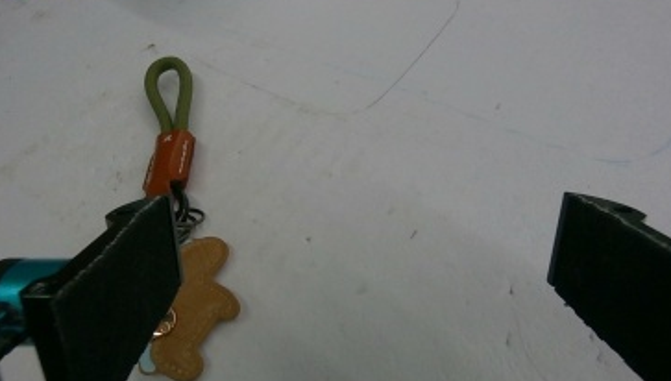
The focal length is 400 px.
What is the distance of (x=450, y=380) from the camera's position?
0.450ft

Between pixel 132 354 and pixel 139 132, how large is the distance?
0.595 feet

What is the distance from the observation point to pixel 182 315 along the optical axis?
0.504 ft

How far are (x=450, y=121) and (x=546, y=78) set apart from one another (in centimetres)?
6.1

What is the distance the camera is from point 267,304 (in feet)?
0.519

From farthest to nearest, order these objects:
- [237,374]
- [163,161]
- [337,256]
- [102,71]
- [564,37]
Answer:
[102,71] → [564,37] → [163,161] → [337,256] → [237,374]

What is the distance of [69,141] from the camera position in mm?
224

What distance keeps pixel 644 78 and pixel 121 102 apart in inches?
11.44

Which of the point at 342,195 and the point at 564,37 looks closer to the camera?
the point at 342,195

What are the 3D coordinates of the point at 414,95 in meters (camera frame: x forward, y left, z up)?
(0.219, -0.043, 0.051)

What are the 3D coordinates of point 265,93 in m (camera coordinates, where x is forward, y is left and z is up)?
(0.232, 0.041, 0.056)

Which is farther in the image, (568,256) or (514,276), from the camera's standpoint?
(514,276)

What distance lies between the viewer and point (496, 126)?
0.201 metres

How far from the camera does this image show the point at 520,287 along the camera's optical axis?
15.4cm

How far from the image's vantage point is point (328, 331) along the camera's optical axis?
0.492 ft

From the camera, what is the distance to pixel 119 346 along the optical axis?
6.6 cm

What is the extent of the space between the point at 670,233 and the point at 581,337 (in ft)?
0.197

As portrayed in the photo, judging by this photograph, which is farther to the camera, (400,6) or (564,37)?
(400,6)

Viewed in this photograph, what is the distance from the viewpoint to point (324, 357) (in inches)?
5.69

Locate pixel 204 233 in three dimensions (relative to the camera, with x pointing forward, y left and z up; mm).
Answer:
(180, 60, -20)

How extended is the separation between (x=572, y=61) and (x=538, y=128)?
5.7cm

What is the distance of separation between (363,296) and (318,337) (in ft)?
0.075

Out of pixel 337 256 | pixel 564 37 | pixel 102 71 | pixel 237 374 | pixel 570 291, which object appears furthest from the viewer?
pixel 102 71
